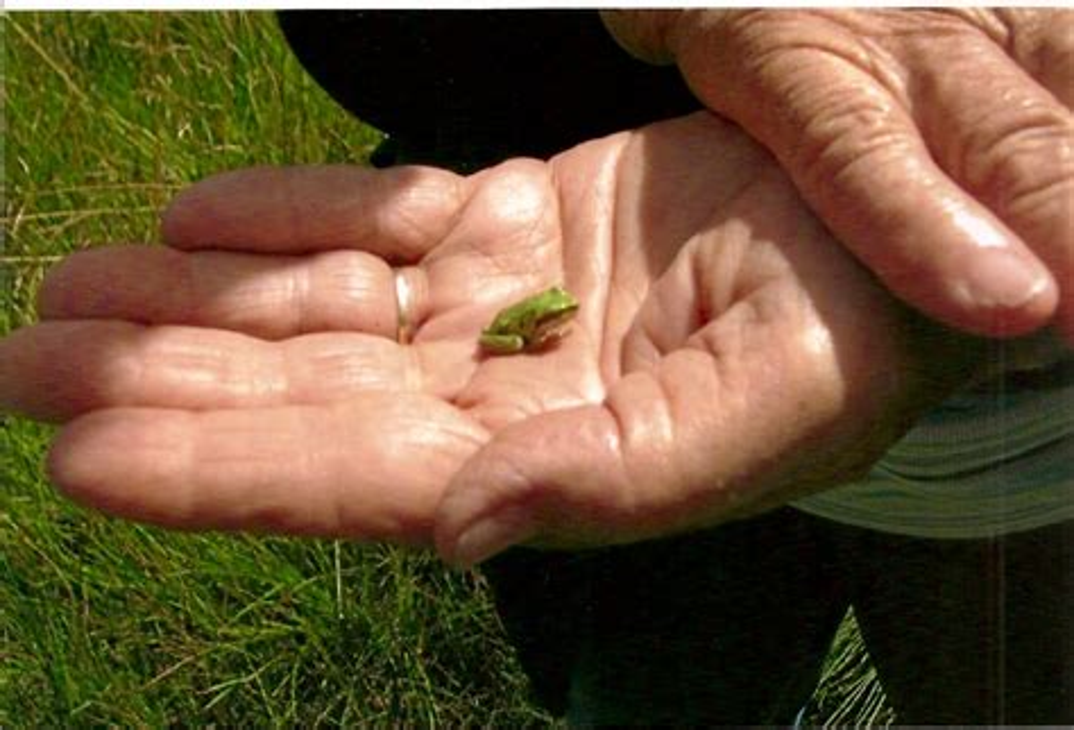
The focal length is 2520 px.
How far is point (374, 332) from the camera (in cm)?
51.2
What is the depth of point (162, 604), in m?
0.641
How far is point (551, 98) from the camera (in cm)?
57.4
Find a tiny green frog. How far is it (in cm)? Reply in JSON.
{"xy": [531, 323], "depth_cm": 49.8}
